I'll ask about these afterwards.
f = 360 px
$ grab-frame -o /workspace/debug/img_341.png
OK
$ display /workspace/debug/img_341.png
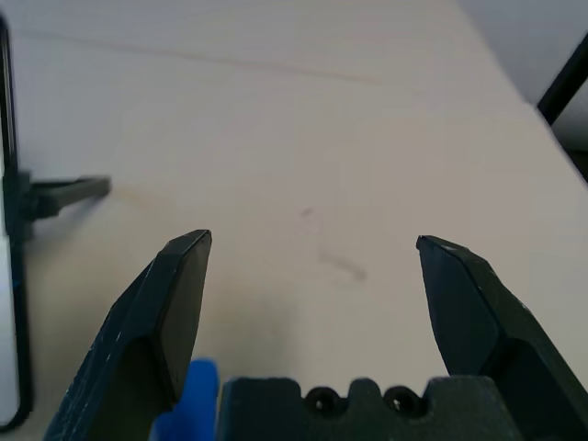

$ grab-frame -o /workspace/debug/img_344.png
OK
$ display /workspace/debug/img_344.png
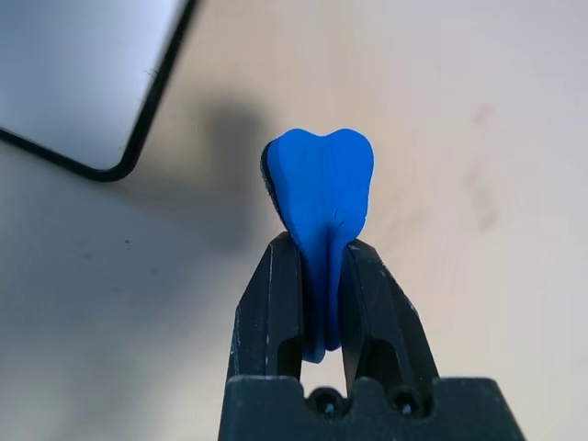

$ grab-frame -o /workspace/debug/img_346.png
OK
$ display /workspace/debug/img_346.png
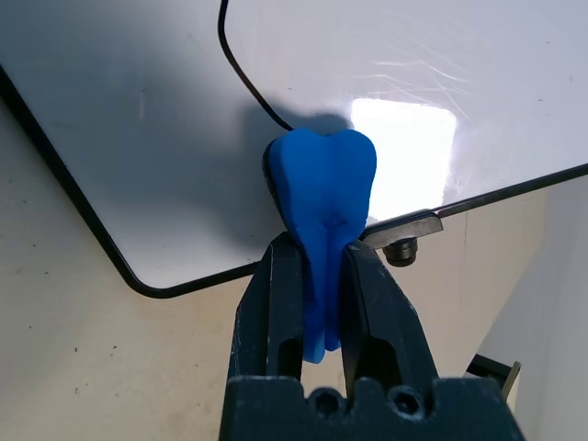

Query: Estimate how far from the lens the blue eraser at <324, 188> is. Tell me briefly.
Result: I'd say 0.108 m.
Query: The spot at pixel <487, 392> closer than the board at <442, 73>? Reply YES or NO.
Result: YES
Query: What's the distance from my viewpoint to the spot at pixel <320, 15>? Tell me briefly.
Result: Roughly 0.117 m.
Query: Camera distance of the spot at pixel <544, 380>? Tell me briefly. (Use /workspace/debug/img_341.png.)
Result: 0.071 m or so.
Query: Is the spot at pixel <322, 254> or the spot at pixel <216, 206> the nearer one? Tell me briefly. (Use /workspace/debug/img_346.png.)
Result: The spot at pixel <322, 254>, I think.
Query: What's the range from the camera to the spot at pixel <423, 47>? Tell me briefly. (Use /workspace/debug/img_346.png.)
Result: Approximately 0.125 m.
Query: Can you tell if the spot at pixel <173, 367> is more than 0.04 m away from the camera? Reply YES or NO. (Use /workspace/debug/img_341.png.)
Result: YES
